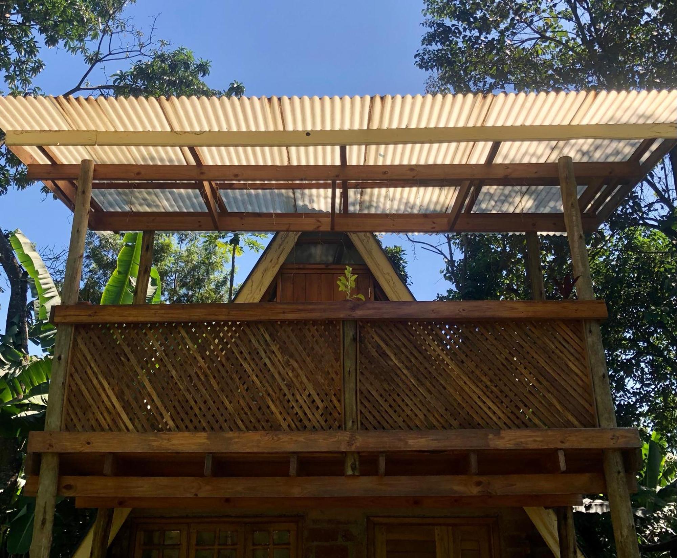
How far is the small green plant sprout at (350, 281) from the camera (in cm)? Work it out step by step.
Edge pixels: (347, 265), (359, 300)
Actual span ≈ 33.0 cm
Apparent span = √((359 − 347)² + (300 − 265)²) = 37 px
Focal length ≈ 670 px
Depth = focal length × actual span / apparent span = 670 × 33.0 / 37 = 597.6 cm
